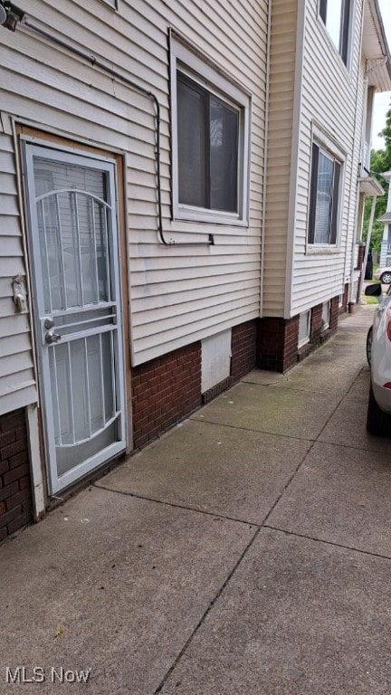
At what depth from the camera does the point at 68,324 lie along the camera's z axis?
3061mm

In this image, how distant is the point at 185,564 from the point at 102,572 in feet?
1.43

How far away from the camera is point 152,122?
3.71 meters

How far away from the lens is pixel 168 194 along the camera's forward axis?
402 cm

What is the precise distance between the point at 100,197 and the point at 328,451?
8.81 ft

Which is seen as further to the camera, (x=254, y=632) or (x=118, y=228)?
(x=118, y=228)

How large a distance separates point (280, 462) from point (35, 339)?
2.12 m

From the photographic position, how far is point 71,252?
120 inches

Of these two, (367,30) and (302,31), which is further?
(367,30)

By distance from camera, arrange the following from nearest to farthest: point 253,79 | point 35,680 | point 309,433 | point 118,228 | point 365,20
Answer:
point 35,680
point 118,228
point 309,433
point 253,79
point 365,20

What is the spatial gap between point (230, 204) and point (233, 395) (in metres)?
2.19

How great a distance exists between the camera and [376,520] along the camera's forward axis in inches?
117

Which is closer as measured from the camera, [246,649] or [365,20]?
[246,649]

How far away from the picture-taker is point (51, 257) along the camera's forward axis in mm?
2895

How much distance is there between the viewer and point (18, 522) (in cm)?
281

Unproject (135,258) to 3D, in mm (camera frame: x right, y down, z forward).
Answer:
(-457, -676, 3635)

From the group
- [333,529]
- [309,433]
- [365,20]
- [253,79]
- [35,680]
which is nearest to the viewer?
[35,680]

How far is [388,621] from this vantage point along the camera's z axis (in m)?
2.16

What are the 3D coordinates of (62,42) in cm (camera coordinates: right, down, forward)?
(-75, -173, 273)

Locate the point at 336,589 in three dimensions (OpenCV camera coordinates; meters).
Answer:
(0.70, 1.20, 2.37)

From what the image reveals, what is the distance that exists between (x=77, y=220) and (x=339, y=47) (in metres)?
7.17

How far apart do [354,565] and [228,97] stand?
14.9 feet

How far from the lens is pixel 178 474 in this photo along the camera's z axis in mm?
3572
